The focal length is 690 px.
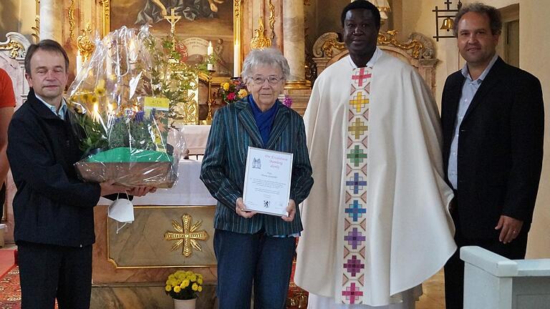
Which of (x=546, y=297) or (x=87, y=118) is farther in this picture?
(x=87, y=118)

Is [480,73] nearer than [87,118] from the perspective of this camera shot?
No

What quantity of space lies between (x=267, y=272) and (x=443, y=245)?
0.87 metres

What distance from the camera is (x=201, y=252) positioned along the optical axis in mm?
4418

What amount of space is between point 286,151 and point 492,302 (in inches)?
40.9

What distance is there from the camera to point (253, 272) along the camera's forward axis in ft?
9.60

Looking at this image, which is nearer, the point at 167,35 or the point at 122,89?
the point at 122,89

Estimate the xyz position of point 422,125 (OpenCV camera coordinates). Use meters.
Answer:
(0.72, -0.14, 3.37)

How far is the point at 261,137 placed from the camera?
9.53ft

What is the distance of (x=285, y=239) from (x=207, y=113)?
5.43 metres

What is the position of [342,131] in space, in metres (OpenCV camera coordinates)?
(0.34, -0.11, 3.45)

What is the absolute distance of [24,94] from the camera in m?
7.92

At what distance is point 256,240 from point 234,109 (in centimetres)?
57

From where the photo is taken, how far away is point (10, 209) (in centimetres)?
795

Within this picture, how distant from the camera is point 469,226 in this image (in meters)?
3.18

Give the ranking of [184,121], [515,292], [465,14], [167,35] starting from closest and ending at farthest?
[515,292], [465,14], [184,121], [167,35]

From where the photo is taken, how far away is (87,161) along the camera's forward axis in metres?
2.68

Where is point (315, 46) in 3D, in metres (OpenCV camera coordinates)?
(0.50, -1.35, 8.57)

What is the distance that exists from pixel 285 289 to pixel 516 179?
113 centimetres

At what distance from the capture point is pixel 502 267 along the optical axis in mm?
2217

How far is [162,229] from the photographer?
4.36m

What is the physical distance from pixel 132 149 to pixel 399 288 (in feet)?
4.77

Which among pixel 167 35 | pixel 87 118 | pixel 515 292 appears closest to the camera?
pixel 515 292
